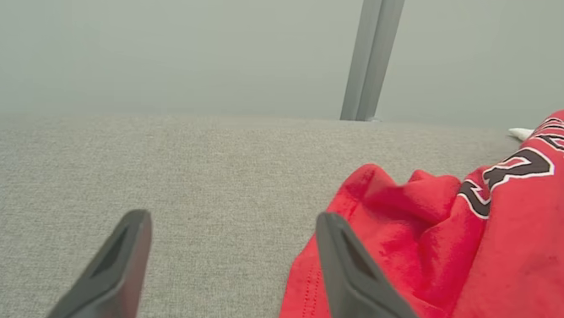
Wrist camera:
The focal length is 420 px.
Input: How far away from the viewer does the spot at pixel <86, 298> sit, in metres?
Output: 0.070
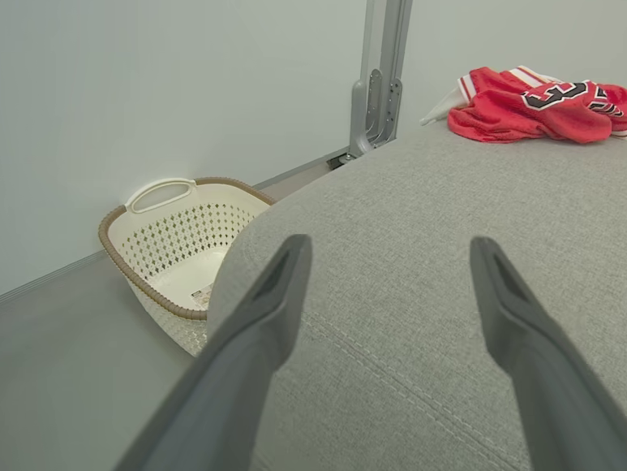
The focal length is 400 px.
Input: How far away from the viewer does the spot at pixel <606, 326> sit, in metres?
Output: 0.227
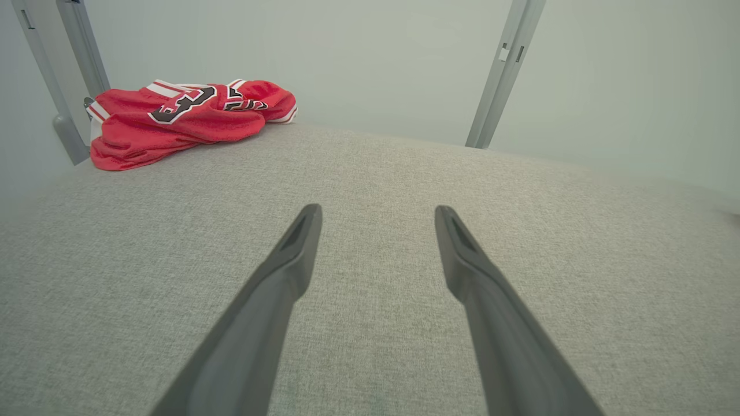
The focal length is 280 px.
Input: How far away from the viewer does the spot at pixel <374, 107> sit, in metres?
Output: 0.731
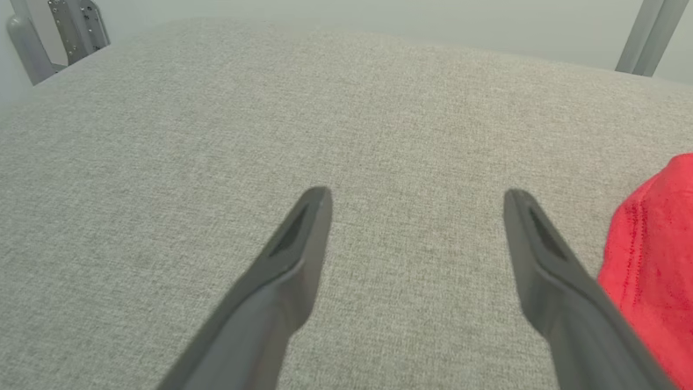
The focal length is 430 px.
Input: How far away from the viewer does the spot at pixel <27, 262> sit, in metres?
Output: 0.216
